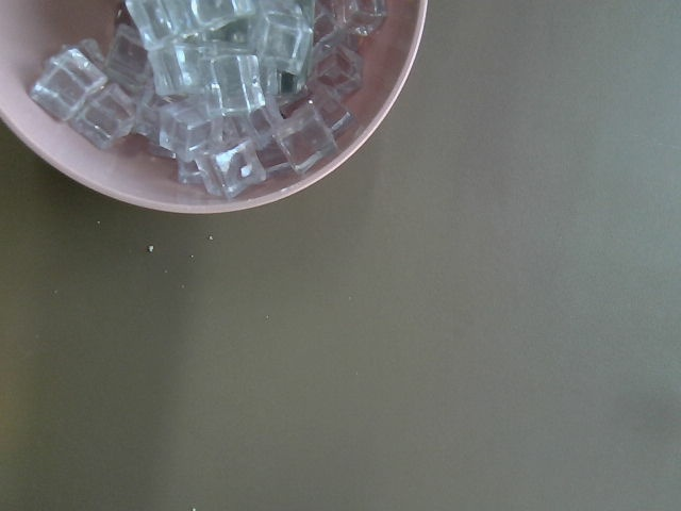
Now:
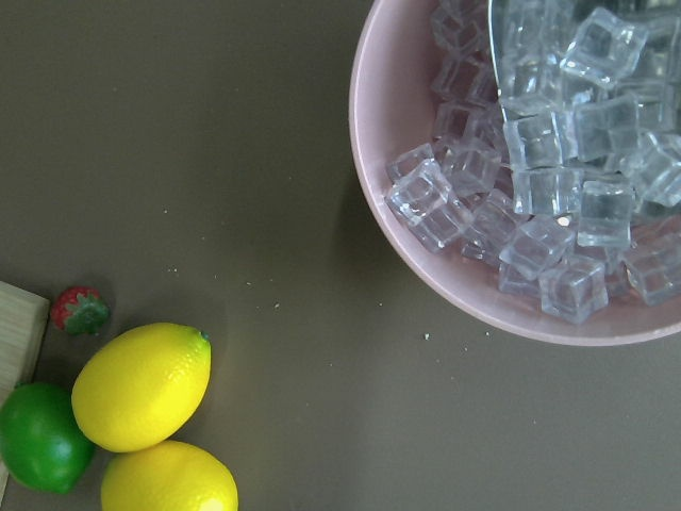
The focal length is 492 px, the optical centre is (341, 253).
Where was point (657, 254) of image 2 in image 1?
[303, 124]
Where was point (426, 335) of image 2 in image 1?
[150, 248]
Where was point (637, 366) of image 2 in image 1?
[353, 251]
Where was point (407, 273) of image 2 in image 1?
hidden
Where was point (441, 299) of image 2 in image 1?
[160, 209]
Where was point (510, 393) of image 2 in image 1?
[241, 293]
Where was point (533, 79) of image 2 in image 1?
out of view
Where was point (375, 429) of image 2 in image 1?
[113, 350]
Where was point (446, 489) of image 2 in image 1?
[194, 396]
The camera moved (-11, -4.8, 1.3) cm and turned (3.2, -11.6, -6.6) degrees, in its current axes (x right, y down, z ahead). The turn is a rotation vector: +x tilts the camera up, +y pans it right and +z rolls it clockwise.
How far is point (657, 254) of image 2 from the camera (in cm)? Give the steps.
In image 1: (303, 124)
Lens distortion: small
With the camera's turn undone = (303, 124) rotated by (-3.2, 11.6, 6.6) degrees = (416, 154)
Parallax in x = 416 − 657 = -241 px
Pixels from centre = 416 − 341 = 75 px
Depth = (focal length × move right − pixels from centre × move ahead) ÷ parallax = (492 × (-11) − 75 × 1.3) ÷ (-241) = (-5412 − 97.5) ÷ (-241) = -5509.5 ÷ (-241) = 22.9 cm
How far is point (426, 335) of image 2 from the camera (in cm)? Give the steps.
In image 1: (150, 248)
Lens distortion: small
With the camera's turn undone = (150, 248) rotated by (-3.2, 11.6, 6.6) degrees = (258, 260)
Parallax in x = 258 − 426 = -168 px
Pixels from centre = 258 − 341 = -83 px
Depth = (focal length × move right − pixels from centre × move ahead) ÷ parallax = (492 × (-11) − (-83) × 1.3) ÷ (-168) = (-5412 − (-107.9)) ÷ (-168) = -5304.1 ÷ (-168) = 31.6 cm
